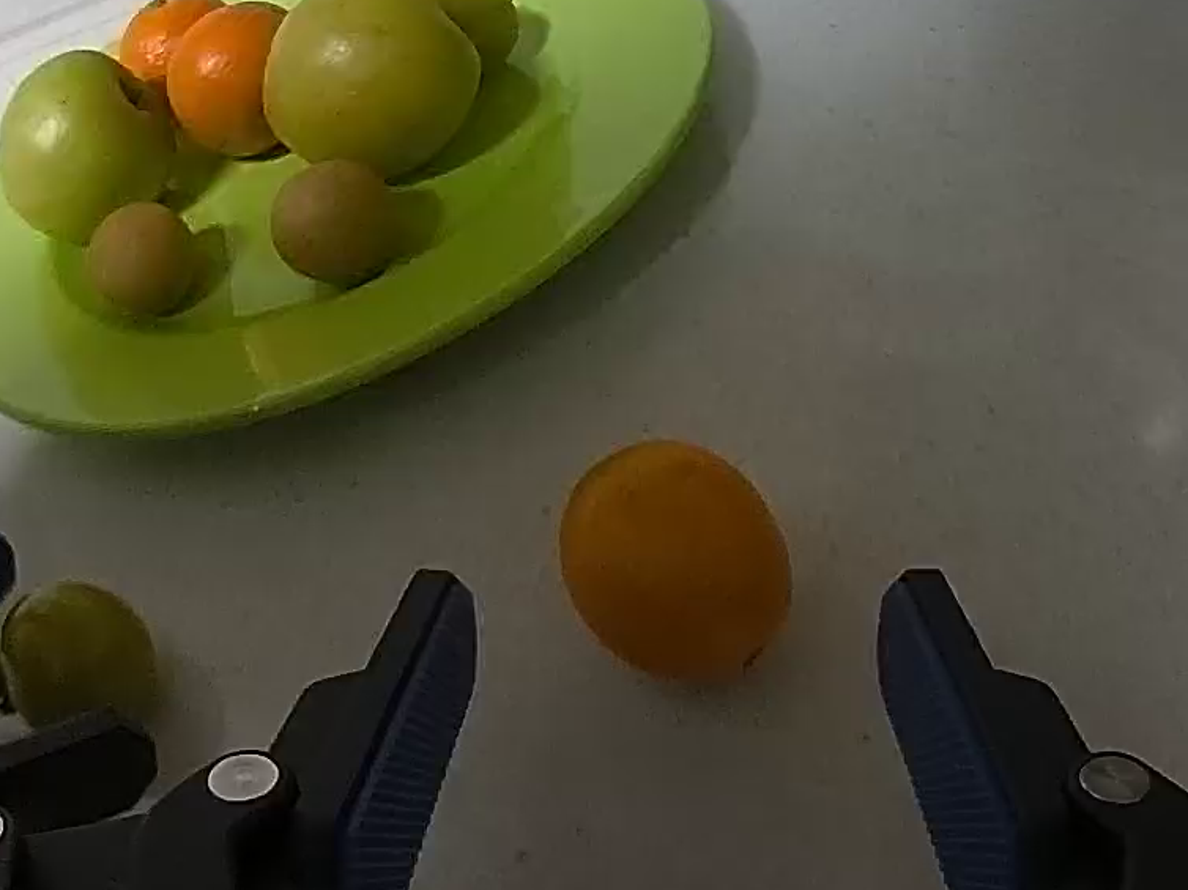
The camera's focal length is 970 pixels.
depth from camera for the orange at (675, 564)
(in inches) No need to be exact.
5
camera to the green plate at (579, 123) distance pls
(in inches) No need to be exact.
9
In this image, is the orange at (675, 564) narrower than 0.8 inches? (yes/no)
No.
